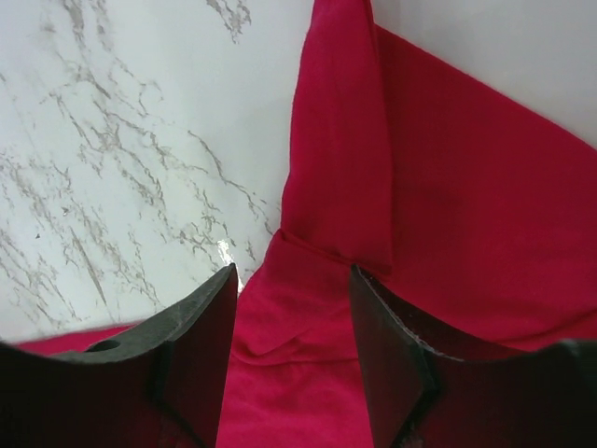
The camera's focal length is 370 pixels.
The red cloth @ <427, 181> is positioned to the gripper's right.
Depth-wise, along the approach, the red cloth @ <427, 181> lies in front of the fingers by 0.02 meters.
